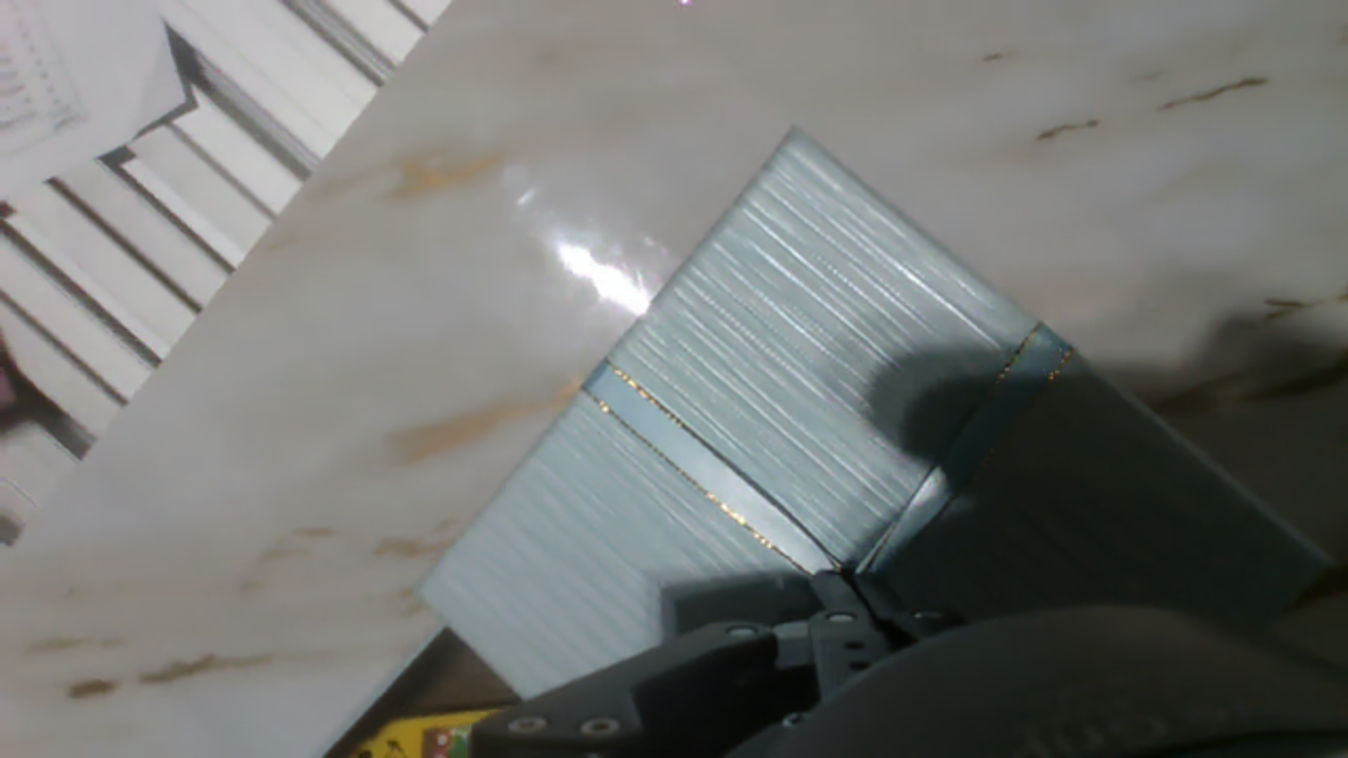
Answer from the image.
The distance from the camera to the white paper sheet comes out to 35.6 cm.
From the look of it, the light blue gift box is 18.3 cm from the camera.
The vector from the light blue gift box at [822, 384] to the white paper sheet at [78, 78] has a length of 32.7 cm.
